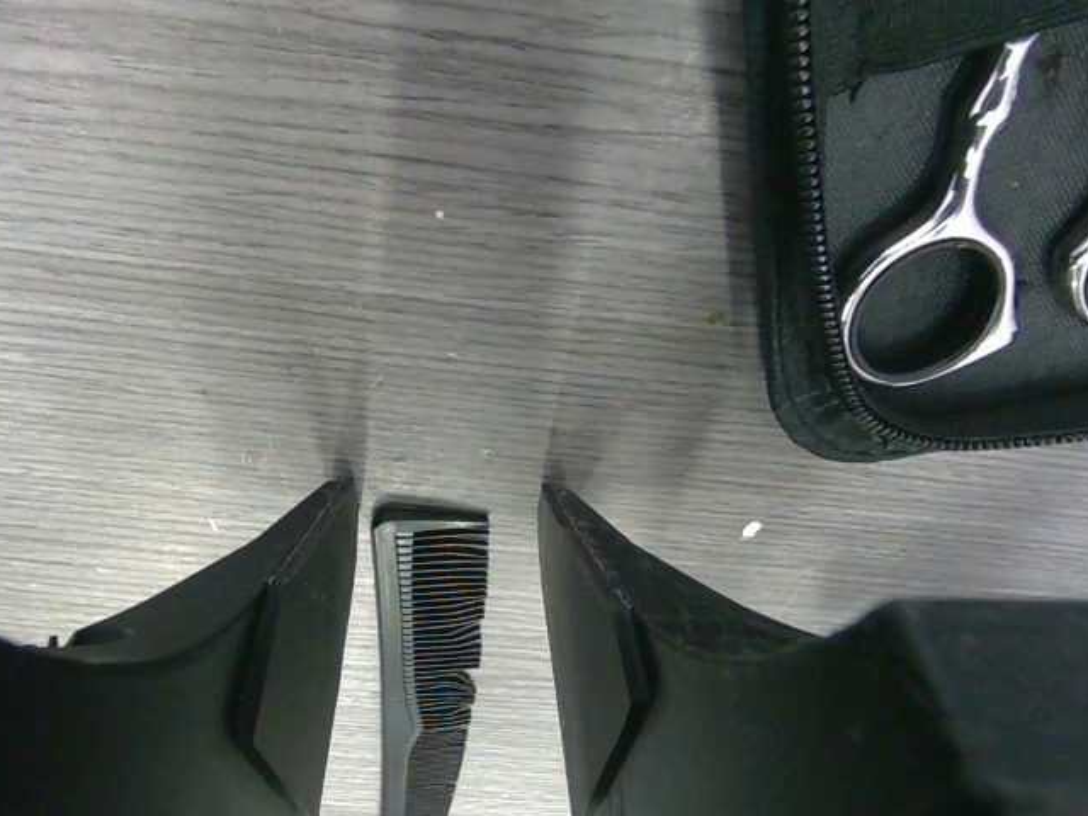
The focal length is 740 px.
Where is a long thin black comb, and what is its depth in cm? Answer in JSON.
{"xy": [429, 539], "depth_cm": 15.4}
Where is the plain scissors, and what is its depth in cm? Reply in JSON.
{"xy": [951, 228], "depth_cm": 9.8}
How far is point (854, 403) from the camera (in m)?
0.111
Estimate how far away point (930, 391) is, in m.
0.118
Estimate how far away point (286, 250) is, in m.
0.116
